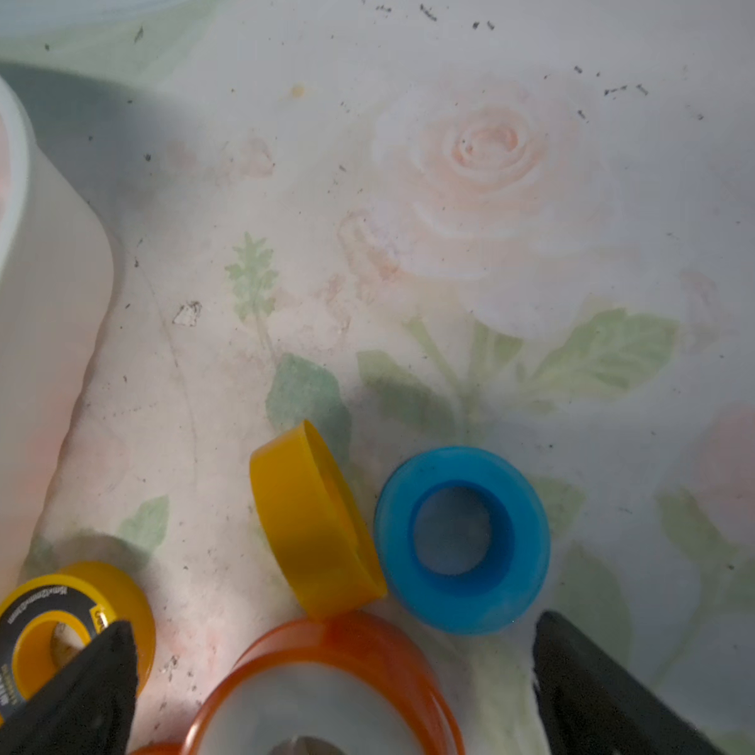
what in-plane offset gets the end effector aligned with the yellow roll at pixel (315, 528) in the wrist cam view
Give it in inches.
left: 0.1 inches / up: 0.3 inches

How far ahead of the fingertips, in the direction they point, is the blue roll at pixel (475, 601) (inches)?
1.2 inches

What lateral correction lines the TCP up with the blue roll at pixel (475, 601) (inches)?
right: 1.9 inches

